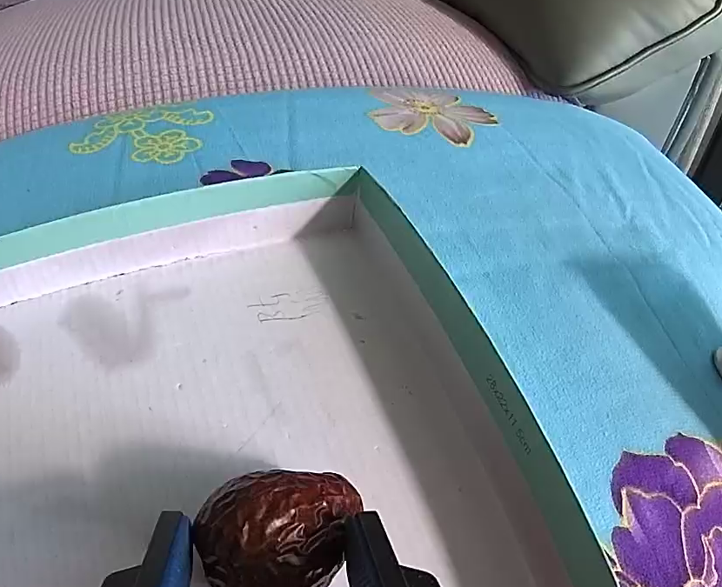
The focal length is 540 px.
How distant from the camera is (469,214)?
24.5cm

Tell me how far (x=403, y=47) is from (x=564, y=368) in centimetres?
32.0

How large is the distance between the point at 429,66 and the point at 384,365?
314 mm

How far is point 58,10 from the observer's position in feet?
1.43

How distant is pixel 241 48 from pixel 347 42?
0.276ft

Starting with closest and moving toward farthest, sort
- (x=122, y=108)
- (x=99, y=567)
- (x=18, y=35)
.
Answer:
(x=99, y=567) < (x=122, y=108) < (x=18, y=35)

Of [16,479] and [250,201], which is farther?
[250,201]

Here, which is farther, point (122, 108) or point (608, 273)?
point (122, 108)

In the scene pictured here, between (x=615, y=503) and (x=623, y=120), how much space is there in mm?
434

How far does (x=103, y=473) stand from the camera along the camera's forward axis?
0.14 metres

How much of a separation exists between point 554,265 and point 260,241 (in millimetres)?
127

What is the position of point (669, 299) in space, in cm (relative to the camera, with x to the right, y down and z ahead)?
(15.0, -0.4, 22.9)

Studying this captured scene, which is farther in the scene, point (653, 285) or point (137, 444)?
point (653, 285)

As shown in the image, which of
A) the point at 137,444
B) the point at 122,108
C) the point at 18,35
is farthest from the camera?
the point at 18,35

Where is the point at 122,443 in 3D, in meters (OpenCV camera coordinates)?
(-0.071, 0.044, 0.144)

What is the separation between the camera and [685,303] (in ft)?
0.75

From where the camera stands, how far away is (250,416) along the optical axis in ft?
0.52

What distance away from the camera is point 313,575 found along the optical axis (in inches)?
4.17

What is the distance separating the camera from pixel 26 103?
12.32 inches

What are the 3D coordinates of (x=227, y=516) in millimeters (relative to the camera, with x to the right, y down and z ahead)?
(-28, 48, 105)

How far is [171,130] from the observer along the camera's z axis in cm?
27.3

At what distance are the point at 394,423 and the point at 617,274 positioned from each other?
0.14 metres

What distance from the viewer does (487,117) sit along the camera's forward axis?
32.6 cm
